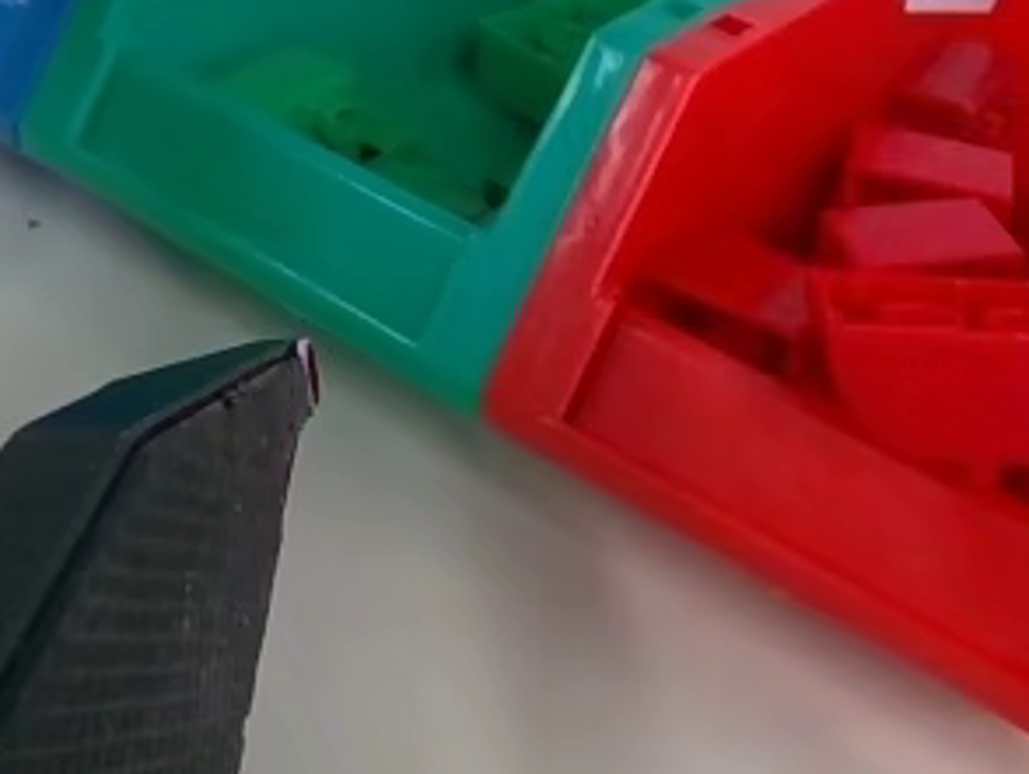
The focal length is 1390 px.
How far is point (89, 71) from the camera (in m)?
0.261
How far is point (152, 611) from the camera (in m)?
0.073
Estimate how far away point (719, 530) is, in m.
0.210
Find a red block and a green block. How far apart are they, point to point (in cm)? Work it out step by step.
Red block: pixel (897, 232), depth ≈ 24.5 cm
Green block: pixel (330, 159), depth ≈ 24.0 cm
Offset across the image ≈ 10.0 cm
Depth offset = 24.5 - 24.0 = 0.5 cm
Straight-line distance = √(offset across the image² + depth offset²) = √(10.0² + 0.5²) = 10.0 cm
